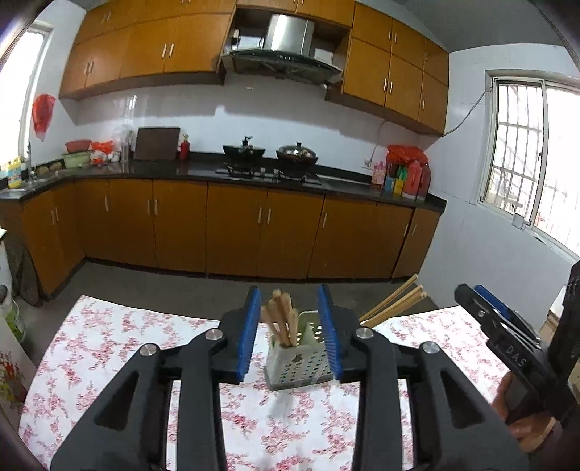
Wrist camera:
What's the camera depth reading for the caddy located at [299, 366]?
31 cm from the camera.

What's the distance from my viewpoint to the sticks located at [279, 319]?
Roughly 19 cm.

Which one's further back, point [350, 315] or point [444, 294]?
Point [444, 294] is deeper.

Find the depth of point [377, 62].
Its depth is about 128 cm.

Length of the straight line joining point [394, 239] and the sticks located at [279, 319]?
That's roughly 175 cm.

In this picture, how far from the camera is point [255, 241]?
It's roughly 152 cm from the lens.

the camera and point [149, 249] less than 70 cm apart? Write 1 for yes and 0 for no.
0

From this vantage point, how far off is point [394, 239]?
Maybe 171 cm.

